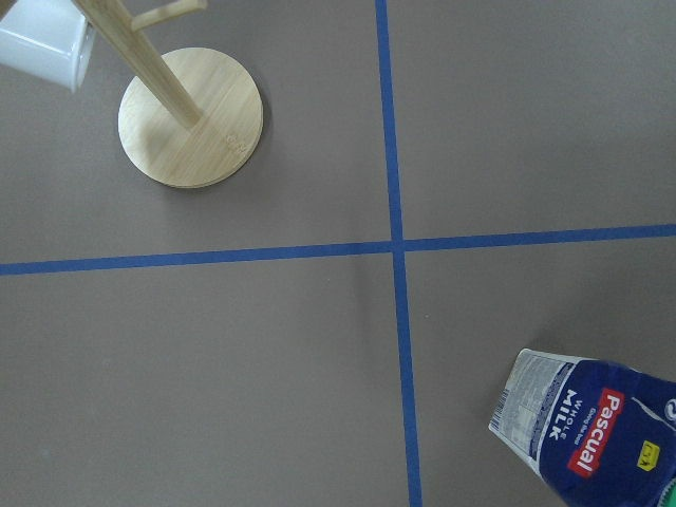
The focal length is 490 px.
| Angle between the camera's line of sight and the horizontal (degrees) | 81 |
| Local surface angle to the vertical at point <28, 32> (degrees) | 53 |
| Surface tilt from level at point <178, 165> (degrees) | 2 |
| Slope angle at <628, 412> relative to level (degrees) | 86 |
